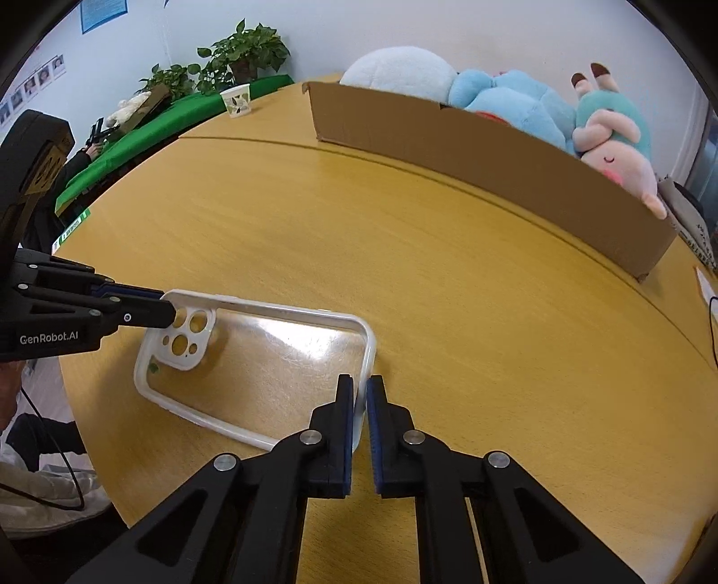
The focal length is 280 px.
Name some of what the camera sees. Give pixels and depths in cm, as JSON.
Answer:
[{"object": "brown box", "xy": [471, 166], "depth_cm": 22.9}]

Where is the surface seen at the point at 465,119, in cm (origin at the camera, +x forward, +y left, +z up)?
(19.1, -10.0, 17.2)

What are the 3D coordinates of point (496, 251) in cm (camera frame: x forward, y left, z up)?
(19.5, -11.2, 4.6)

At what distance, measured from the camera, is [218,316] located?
0.562ft

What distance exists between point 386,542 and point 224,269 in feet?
0.690

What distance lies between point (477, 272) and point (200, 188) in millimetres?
321

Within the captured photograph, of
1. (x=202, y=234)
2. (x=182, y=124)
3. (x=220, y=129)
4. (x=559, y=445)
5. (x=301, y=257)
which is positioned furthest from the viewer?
(x=182, y=124)

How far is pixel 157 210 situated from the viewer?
10.42 inches

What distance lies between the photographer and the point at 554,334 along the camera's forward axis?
152 millimetres

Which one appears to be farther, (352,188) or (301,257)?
(352,188)

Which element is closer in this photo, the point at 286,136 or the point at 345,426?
the point at 345,426

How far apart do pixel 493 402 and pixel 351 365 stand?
83mm

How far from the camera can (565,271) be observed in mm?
182

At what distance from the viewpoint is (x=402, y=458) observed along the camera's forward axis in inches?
2.76

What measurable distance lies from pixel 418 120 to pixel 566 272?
19.8cm

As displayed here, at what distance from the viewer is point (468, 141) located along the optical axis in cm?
20.9

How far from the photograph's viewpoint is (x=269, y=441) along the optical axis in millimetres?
125

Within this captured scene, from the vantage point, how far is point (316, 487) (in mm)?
62
